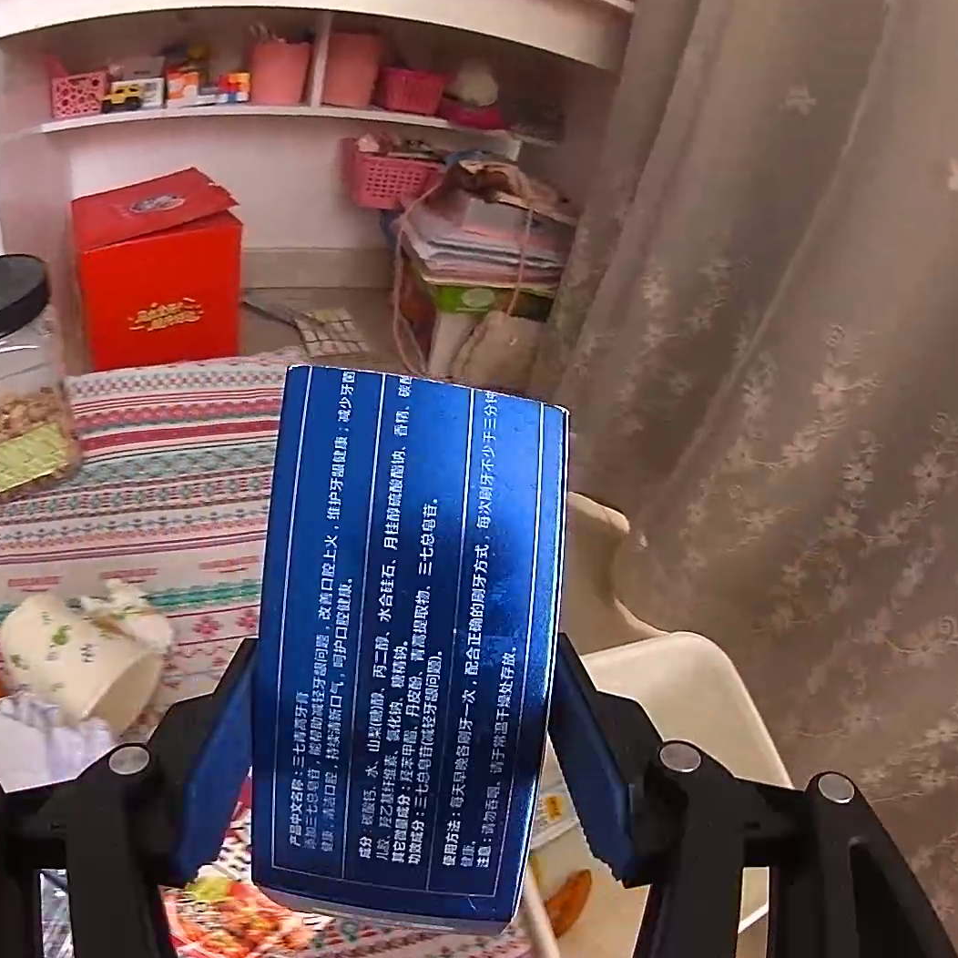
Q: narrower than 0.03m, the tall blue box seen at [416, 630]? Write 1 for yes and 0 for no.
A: 0
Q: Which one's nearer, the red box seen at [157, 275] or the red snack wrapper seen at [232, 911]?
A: The red snack wrapper
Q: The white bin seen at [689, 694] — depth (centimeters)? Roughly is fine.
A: Roughly 40cm
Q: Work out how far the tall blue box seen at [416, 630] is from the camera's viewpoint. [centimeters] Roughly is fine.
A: Roughly 10cm
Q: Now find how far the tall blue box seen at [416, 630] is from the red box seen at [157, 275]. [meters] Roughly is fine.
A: Roughly 0.82m
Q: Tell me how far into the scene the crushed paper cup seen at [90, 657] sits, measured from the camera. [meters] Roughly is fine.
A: Roughly 0.25m
